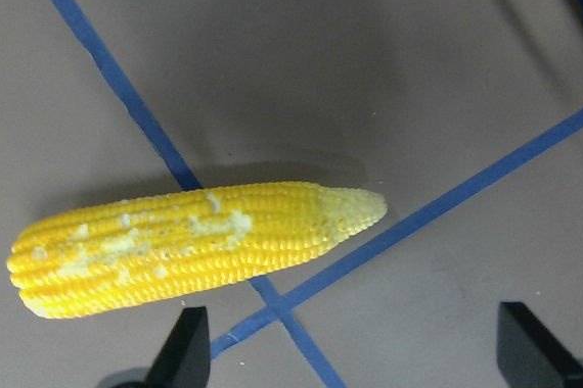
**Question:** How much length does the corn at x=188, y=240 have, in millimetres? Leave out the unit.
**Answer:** 184

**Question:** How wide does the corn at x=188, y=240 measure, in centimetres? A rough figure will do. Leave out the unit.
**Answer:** 5

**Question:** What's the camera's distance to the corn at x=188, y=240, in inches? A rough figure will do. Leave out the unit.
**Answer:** 9

